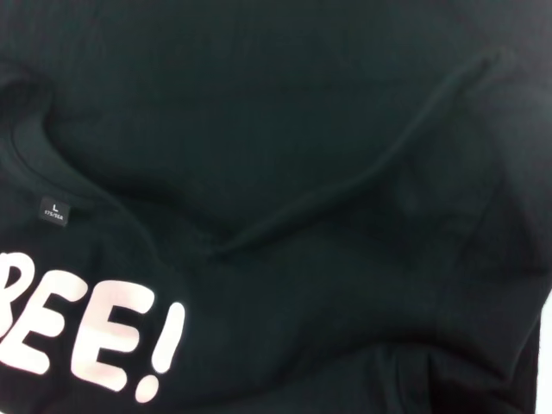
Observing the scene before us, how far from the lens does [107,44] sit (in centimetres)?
32.0

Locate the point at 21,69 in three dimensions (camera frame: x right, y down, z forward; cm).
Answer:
(-16.8, -9.0, 34.1)

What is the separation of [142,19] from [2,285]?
0.586 ft

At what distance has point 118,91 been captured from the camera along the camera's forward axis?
31.7 cm

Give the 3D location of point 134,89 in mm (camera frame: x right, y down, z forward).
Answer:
(-88, -71, 312)

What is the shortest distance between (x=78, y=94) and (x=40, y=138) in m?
0.037

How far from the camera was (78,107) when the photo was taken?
328 millimetres

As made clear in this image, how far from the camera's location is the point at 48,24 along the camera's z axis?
0.336 meters

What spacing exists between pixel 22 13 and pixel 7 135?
0.083m

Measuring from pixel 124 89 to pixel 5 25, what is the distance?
0.108 m

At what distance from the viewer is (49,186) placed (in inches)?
12.52

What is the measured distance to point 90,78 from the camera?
1.066 feet

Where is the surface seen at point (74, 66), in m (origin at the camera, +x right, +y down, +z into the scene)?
(-0.130, -0.089, 0.330)

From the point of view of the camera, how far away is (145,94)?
12.20 inches

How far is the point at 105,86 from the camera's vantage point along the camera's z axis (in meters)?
0.320

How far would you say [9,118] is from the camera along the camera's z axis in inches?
13.23

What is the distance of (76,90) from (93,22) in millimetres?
43
